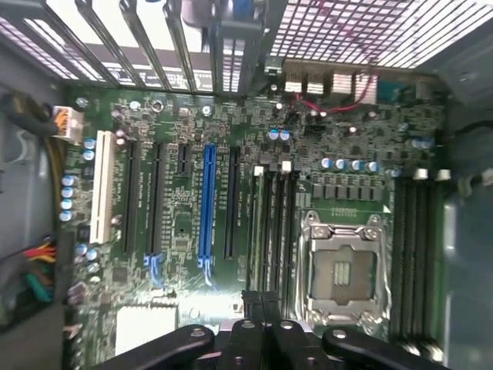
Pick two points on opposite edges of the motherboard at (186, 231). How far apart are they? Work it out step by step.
Actual size ≈ 27.4 cm
Opposite edges: (63, 227), (394, 240)
Size in the image = √((394 - 63)² + (240 - 227)²) = 331 px
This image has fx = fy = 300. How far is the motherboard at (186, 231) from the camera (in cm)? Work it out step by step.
Depth = focal length × actual size / size in the image = 300 × 27.4 / 331 = 24.8 cm
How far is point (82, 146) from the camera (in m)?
0.242
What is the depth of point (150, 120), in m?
0.248
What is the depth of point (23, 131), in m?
0.195
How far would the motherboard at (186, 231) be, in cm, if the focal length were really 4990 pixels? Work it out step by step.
Depth = focal length × actual size / size in the image = 4990 × 27.4 / 331 = 413.1 cm
